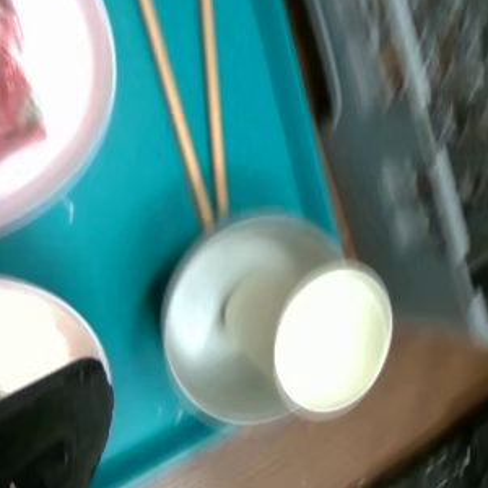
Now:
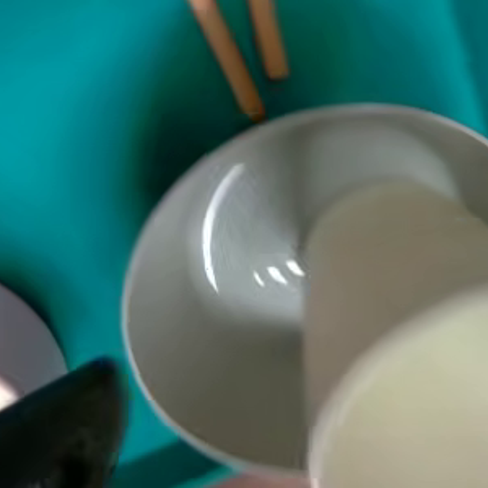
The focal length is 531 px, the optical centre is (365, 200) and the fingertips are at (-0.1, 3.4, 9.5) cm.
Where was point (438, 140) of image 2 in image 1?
[284, 237]
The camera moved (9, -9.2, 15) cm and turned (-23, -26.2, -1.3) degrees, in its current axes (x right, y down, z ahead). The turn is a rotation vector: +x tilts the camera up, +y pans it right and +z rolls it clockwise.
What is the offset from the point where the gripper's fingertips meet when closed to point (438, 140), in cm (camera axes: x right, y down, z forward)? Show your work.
Match in image 1: (284, 237)
Lens distortion: small
Corrected for the turn = (284, 237) rotated by (23, 26.2, 1.3) degrees = (541, 11)
Shift in y = 11 - 140 = -129 px
Pixels from centre = 11 - 200 = -189 px
Depth = (focal length * move down - pixels from centre * move ahead) / shift = (531 * (-9.2) - (-189) * 15) / (-129) = (-4885.2 - (-2835)) / (-129) = -2050.2 / (-129) = 15.9 cm
Right of the camera = (x - centre x) * depth / focal length = (438 - 365) * 15.9 / 531 = 2.2 cm
Down from the camera = (y - centre y) * depth / focal length = (140 - 200) * 15.9 / 531 = -1.8 cm
Offset = (right, down, depth) - fingertips = (2.2, -1.8, 15.9) - (-0.1, 3.4, 9.5) = (2.3, -5.2, 6.4) cm
Would closing now pinch that exact spot? no
